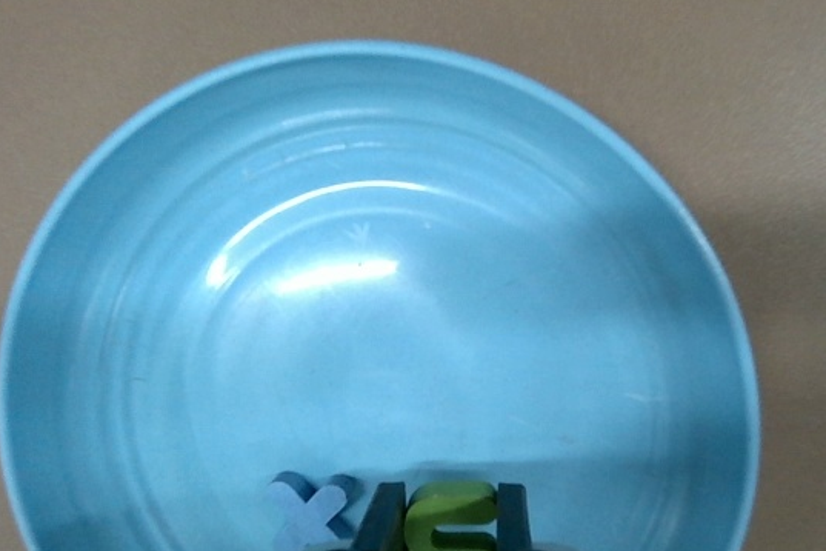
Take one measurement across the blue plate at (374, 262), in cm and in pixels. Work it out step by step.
True span ≈ 18.8 cm
Edges: (2, 347), (738, 309)
Apparent span = sqrt((738 - 2)^2 + (347 - 309)^2) = 737 px
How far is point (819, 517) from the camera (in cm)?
17.6
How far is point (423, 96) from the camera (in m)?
0.150
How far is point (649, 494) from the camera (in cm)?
16.8
